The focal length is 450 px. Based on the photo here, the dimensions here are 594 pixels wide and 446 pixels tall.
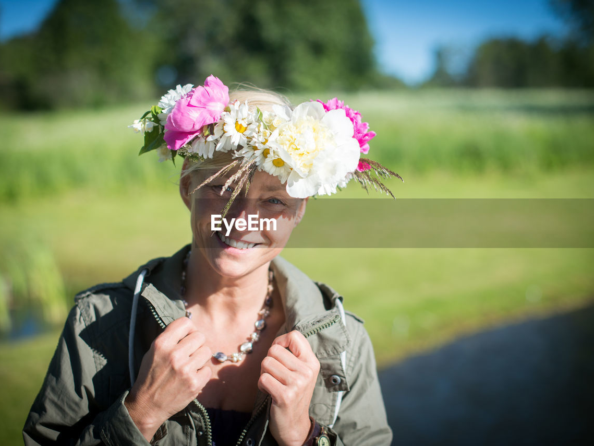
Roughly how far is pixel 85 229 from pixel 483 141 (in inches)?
425

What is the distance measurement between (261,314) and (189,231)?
23.5 ft

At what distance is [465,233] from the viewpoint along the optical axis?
8.33 meters

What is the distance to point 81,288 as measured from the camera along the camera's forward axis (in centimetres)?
621

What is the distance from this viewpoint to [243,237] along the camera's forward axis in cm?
152

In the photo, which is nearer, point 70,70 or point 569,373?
point 569,373

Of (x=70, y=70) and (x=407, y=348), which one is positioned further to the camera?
(x=70, y=70)

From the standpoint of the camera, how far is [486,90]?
107 feet

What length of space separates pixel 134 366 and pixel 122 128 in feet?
46.6

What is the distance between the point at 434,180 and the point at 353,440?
1146 centimetres

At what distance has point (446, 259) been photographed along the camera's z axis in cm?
725

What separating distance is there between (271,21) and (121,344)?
32.4 metres

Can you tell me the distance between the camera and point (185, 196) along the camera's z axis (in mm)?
1759

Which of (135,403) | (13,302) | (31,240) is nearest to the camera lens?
(135,403)

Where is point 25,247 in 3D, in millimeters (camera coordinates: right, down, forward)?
(-3831, 342, 6387)

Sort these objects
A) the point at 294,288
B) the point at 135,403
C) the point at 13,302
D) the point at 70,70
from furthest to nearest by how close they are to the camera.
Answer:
the point at 70,70 → the point at 13,302 → the point at 294,288 → the point at 135,403

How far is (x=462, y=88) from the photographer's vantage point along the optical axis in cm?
3812

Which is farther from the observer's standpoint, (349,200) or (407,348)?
(349,200)

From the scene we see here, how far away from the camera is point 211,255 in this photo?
1.55 m

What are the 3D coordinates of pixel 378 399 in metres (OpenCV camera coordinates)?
(0.31, 0.66, 1.69)

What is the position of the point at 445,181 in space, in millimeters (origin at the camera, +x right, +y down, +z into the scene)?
(4018, -1125, 12305)

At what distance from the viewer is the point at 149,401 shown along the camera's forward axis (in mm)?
1345

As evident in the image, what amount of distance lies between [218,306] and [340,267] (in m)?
5.34
